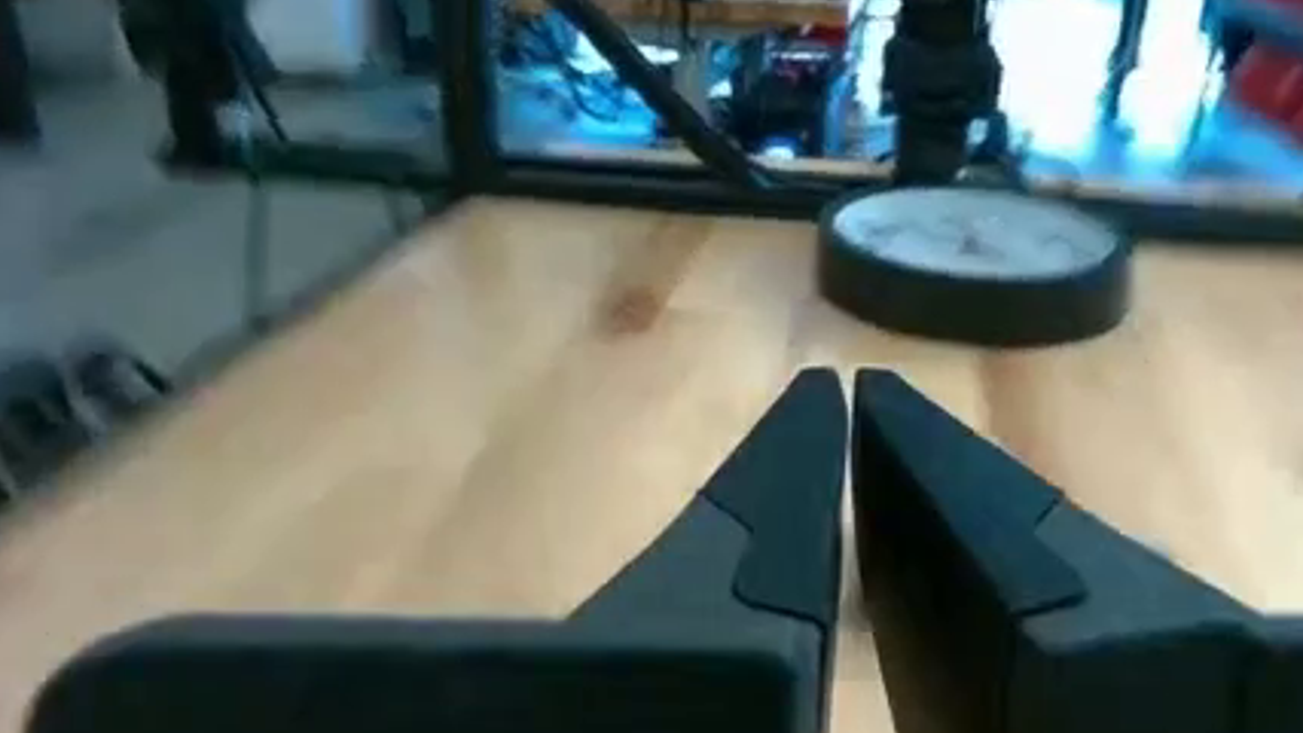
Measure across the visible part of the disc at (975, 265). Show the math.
True span ≈ 18.5 cm
Endpoints: (819, 246), (1131, 285)
Span in pixels = √((1131 - 819)² + (285 - 246)²) = 314 px
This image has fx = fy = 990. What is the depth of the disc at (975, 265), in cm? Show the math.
Depth = focal length · true span / span in pixels = 990 · 18.5 / 314 = 58.3 cm
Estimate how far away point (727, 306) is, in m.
0.58
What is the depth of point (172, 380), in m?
0.48
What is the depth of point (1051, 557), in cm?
6.5
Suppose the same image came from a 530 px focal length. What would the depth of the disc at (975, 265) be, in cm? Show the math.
Depth = focal length · true span / span in pixels = 530 · 18.5 / 314 = 31.2 cm
